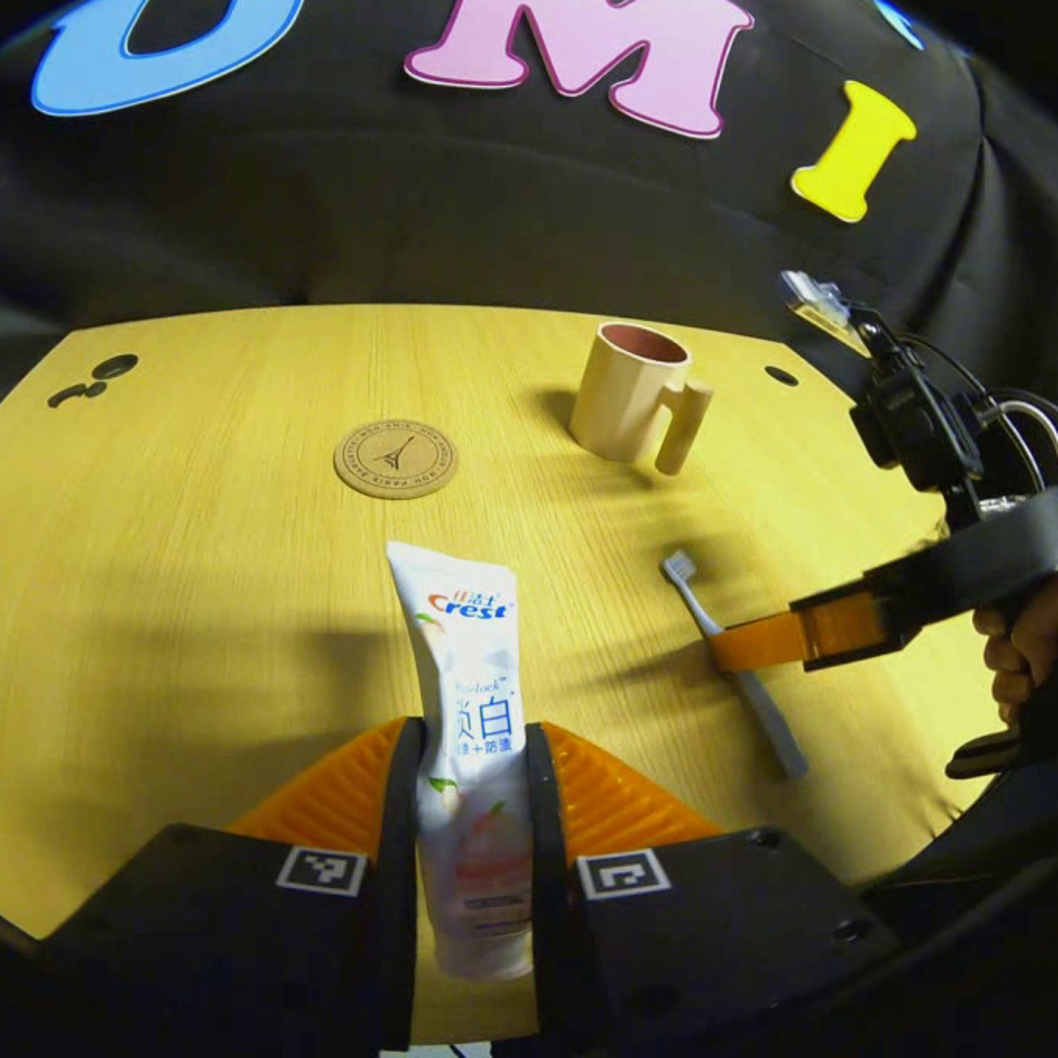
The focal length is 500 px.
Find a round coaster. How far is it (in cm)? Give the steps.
Pixel: (396, 460)
Endpoints: (334, 459), (457, 459)
Apparent span = 457 - 334 = 123 px
Physical span ≈ 9.0 cm
Depth = focal length × physical span / apparent span = 500 × 9.0 / 123 = 36.6 cm
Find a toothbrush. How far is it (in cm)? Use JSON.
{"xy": [767, 719], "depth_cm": 23.6}
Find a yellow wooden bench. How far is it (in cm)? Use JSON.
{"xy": [106, 591], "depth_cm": 24.0}
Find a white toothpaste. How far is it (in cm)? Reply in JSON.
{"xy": [469, 670], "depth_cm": 13.2}
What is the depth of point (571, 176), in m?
0.410
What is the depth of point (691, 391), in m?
0.309
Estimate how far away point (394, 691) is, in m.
0.236
